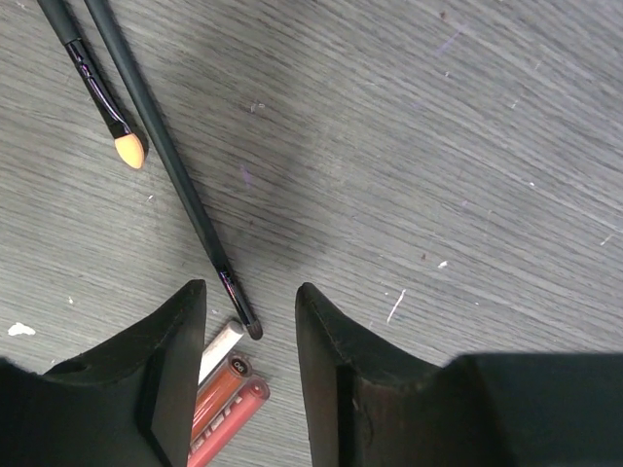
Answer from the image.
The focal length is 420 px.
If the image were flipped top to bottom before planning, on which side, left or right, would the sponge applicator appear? left
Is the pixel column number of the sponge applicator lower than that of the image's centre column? yes
